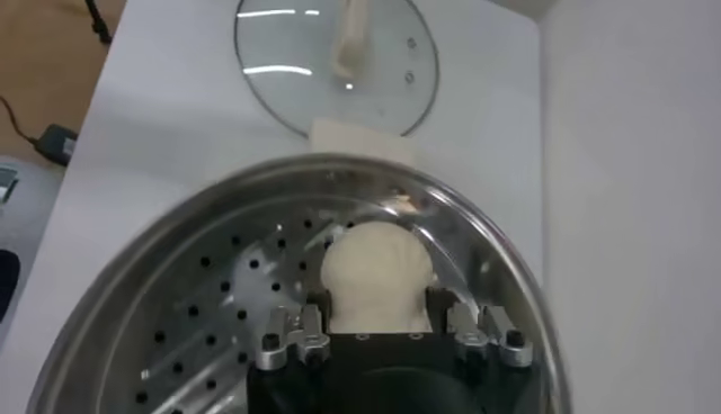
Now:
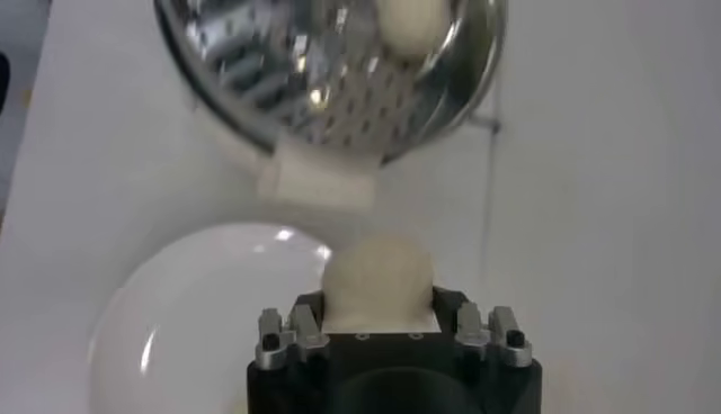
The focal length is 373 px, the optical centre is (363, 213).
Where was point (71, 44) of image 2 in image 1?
[22, 387]
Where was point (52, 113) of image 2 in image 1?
out of view
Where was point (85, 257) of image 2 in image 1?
out of view
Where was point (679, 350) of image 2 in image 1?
out of view
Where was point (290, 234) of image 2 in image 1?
out of view
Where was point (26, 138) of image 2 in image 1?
out of view
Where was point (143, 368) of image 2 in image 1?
out of view
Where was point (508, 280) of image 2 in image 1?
out of view
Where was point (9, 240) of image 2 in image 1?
out of view
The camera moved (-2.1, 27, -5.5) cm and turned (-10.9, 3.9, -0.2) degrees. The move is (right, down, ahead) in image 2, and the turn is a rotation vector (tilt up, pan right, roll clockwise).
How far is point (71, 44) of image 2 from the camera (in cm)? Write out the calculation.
Same point in image 1: (22, 387)
Lens distortion: small
Corrected for the turn = (22, 387) rotated by (10.9, -3.9, 0.2) degrees = (-2, 314)
Parallax in y = 314 - 44 = 270 px
Pixels from centre = 314 - 213 = 101 px
Depth = (focal length * move down - pixels from centre * move ahead) / parallax = (373 * 27 - 101 * (-5.5)) / 270 = (10071 - (-555.5)) / 270 = 10626.5 / 270 = 39.4 cm
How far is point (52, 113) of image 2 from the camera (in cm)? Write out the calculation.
Same point in image 1: out of view, so can't triangulate
Depth ≈ 37.8 cm
